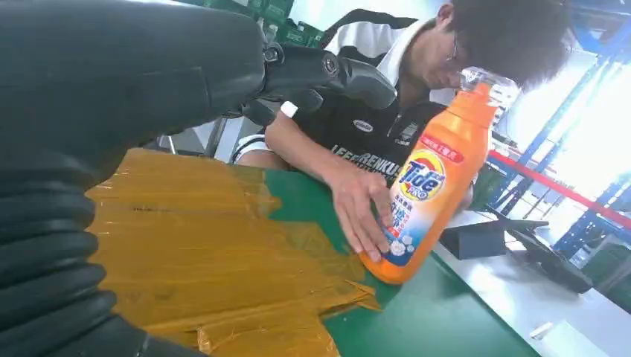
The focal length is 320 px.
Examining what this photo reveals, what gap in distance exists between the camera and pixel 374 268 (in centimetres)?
39.8

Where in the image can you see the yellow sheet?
[201, 252]

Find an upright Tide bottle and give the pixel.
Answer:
[423, 193]
